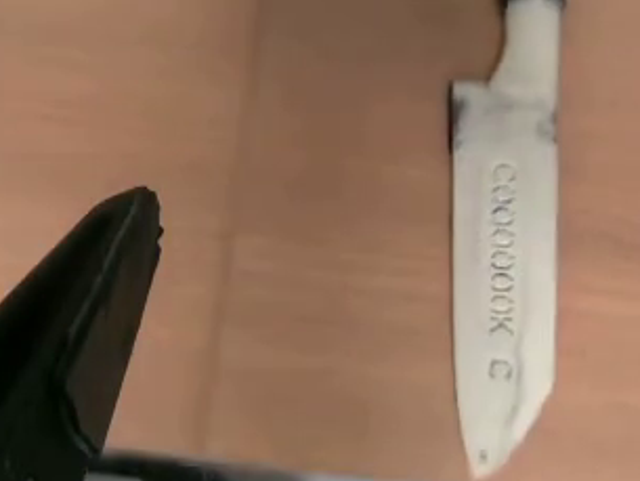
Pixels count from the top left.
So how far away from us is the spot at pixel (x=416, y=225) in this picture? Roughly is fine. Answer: Around 12 inches.
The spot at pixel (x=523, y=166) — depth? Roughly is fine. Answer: Around 11 inches.
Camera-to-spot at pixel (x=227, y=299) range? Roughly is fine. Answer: Around 12 inches.
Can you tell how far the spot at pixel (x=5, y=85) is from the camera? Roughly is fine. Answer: Around 12 inches.
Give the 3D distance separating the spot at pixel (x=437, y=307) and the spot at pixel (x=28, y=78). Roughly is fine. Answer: Around 8 inches.
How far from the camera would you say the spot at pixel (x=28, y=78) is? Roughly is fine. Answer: Around 12 inches.
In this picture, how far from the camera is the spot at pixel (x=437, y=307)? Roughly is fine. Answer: Around 11 inches.
